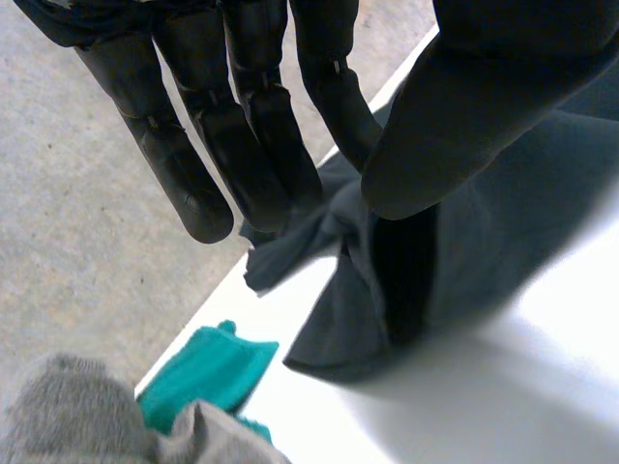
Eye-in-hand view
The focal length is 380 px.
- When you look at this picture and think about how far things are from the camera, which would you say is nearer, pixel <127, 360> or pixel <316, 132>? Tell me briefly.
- Of pixel <316, 132> and pixel <127, 360>, the one nearer the lens is pixel <127, 360>.
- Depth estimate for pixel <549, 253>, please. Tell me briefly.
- In this image, the depth of pixel <549, 253> is roughly 20.8 cm.
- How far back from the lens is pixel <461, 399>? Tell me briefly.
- Looking through the camera, pixel <461, 399> is about 18.3 cm away.
